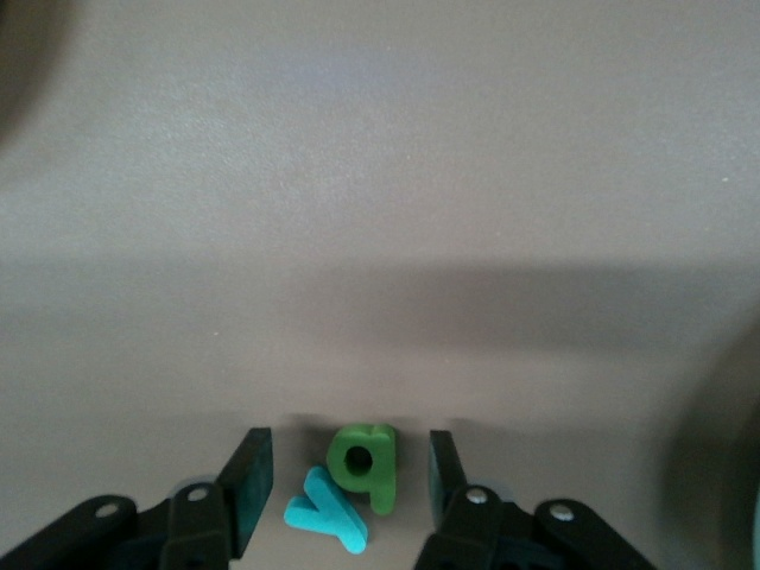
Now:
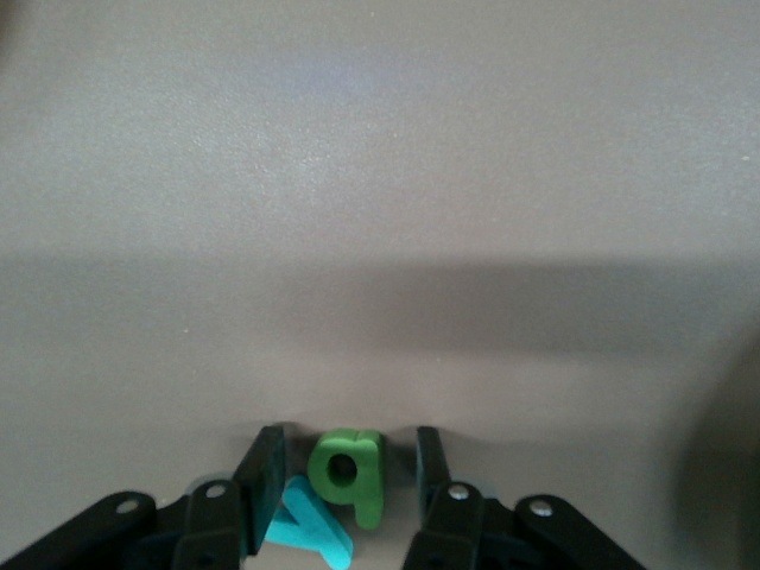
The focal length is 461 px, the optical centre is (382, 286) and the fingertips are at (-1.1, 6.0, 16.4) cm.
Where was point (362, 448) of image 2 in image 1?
[376, 441]
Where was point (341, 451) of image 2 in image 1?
[357, 444]
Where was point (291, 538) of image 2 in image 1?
[311, 523]
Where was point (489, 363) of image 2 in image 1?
[494, 364]
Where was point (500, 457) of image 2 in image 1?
[504, 451]
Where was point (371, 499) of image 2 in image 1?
[385, 488]
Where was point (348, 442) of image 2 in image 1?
[364, 435]
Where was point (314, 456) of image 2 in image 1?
[332, 447]
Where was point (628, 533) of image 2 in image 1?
[620, 520]
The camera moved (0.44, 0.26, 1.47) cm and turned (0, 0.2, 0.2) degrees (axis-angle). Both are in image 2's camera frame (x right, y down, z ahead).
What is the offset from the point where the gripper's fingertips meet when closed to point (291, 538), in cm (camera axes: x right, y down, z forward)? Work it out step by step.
Same point in image 1: (311, 523)
Lens distortion: small
Without the rotation = (311, 523) rotated by (0, -0.2, -0.2) degrees = (310, 523)
Disparity in x = 310 − 291 = 19 px
Pixels from centre = 310 − 382 = -72 px
Depth = (focal length × move right − pixels from centre × move ahead) ÷ disparity = (461 × 0.44 − (-72) × 1.47) ÷ 19 = (202.84 − (-105.84)) ÷ 19 = 308.68 ÷ 19 = 16.2 cm
Right of the camera = (x − centre x) × depth ÷ focal length = (291 − 382) × 16.2 ÷ 461 = -3.2 cm
Down from the camera = (y − centre y) × depth ÷ focal length = (538 − 286) × 16.2 ÷ 461 = 8.9 cm
Offset = (right, down, depth) − fingertips = (-3.2, 8.9, 16.2) − (-1.1, 6.0, 16.4) = (-2.1, 2.9, -0.2) cm
Between the fingers? no
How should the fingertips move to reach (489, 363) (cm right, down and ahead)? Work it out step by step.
Same point in image 1: (494, 364)
Lens distortion: small
Without the rotation = (494, 364) rotated by (0, -0.2, -0.2) degrees = (493, 364)
Disparity in x = 493 − 489 = 4 px, too small to triangulate
Depth ≈ 15.0 cm
Right of the camera = (x − centre x) × depth ÷ focal length = (489 − 382) × 15.0 ÷ 461 = 3.5 cm
Down from the camera = (y − centre y) × depth ÷ focal length = (363 − 286) × 15.0 ÷ 461 = 2.5 cm
Offset = (right, down, depth) − fingertips = (3.5, 2.5, 15.0) − (-1.1, 6.0, 16.4) = (4.6, -3.5, -1.4) cm
Between the fingers? no
